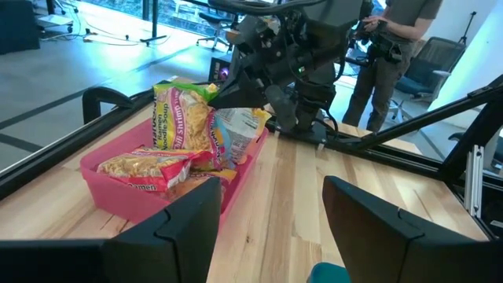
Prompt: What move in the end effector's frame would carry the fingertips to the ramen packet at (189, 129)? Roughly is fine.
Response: The gripper should go 10 cm to the left, 5 cm down and 25 cm forward.

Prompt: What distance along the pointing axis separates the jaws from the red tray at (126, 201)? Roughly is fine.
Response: The red tray at (126, 201): 16 cm.

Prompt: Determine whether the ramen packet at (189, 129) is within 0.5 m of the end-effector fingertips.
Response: Yes.

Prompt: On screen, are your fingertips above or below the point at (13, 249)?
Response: The fingertips appear above the point at (13, 249) in the camera image.

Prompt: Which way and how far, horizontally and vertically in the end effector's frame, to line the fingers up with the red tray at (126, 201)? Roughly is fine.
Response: The in-plane displacement from the gripper axis to the red tray at (126, 201) amounts to 16 cm to the left and 11 cm down.

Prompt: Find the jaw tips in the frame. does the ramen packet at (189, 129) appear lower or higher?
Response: In the frame, the ramen packet at (189, 129) appears higher than the jaw tips.

